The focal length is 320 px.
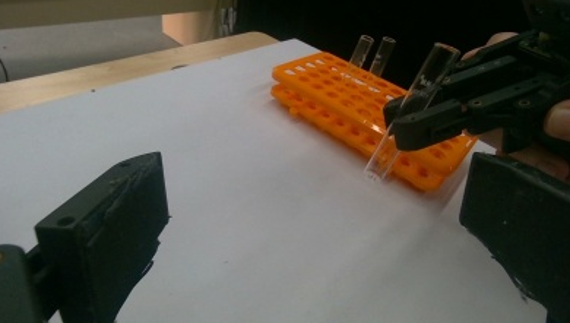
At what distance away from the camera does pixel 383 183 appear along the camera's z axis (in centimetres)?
35.1

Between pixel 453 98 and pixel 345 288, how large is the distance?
0.158 metres

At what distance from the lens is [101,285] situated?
0.063 m

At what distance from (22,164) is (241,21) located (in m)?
1.350

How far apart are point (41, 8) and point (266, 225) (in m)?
1.520

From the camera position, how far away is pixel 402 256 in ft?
0.922

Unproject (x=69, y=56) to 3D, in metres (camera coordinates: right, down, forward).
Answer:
(-1.218, -0.595, 1.756)

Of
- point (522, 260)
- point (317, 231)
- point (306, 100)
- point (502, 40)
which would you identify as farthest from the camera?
point (306, 100)

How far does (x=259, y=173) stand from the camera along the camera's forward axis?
0.328 m

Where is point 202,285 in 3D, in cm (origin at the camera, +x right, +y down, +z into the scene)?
(-6.0, 9.0, 22.8)

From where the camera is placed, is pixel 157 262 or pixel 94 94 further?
pixel 94 94

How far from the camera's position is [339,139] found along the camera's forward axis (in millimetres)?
397

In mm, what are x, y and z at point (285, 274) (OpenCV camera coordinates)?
(1, 88, 247)

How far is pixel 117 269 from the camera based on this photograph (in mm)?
69

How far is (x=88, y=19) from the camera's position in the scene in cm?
139.1

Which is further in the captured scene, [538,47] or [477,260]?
[477,260]

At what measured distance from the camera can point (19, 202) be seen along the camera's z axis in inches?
9.85

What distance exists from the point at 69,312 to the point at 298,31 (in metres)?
1.487

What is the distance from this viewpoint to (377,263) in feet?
0.886

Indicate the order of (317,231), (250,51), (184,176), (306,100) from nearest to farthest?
(317,231), (184,176), (306,100), (250,51)

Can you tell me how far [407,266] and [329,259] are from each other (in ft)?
0.227

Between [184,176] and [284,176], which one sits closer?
[184,176]

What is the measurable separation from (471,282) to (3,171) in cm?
41.5
